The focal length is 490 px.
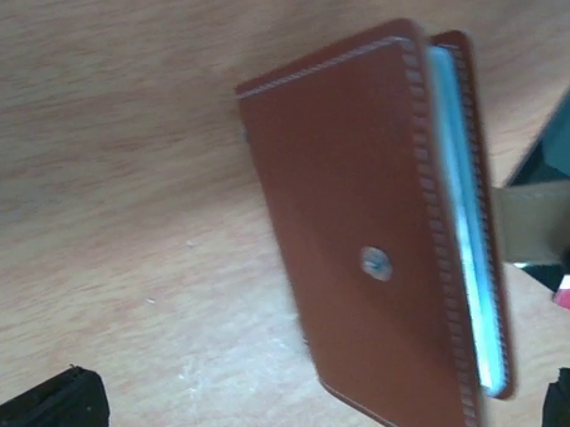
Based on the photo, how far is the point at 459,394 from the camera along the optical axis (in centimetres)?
10.6

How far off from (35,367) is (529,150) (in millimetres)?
191

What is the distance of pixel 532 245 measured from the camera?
0.12 metres

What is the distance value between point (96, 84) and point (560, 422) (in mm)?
150

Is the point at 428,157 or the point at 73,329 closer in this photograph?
the point at 428,157

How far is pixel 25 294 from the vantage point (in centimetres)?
16.4

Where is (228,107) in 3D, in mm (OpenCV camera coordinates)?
(-18, -34, 162)

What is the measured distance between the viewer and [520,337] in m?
0.19

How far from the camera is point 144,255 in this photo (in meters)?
0.17

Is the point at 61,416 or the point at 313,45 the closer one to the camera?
the point at 61,416

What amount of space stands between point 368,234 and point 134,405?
11.3 cm

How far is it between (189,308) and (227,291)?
1.4 centimetres

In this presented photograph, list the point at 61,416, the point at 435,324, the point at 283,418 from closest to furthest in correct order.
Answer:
the point at 61,416
the point at 435,324
the point at 283,418

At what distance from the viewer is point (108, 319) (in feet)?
0.55

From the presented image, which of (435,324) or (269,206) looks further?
(269,206)

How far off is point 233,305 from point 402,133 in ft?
0.33

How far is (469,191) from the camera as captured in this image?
4.61 inches

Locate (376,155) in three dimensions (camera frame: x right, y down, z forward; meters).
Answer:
(0.020, -0.012, 0.105)

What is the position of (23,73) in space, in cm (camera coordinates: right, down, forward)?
(-7.8, -4.2, 15.3)

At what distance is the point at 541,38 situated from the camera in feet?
0.56

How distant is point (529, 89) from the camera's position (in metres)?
0.17

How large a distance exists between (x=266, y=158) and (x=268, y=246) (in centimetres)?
3.5

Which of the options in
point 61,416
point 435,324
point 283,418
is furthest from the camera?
point 283,418
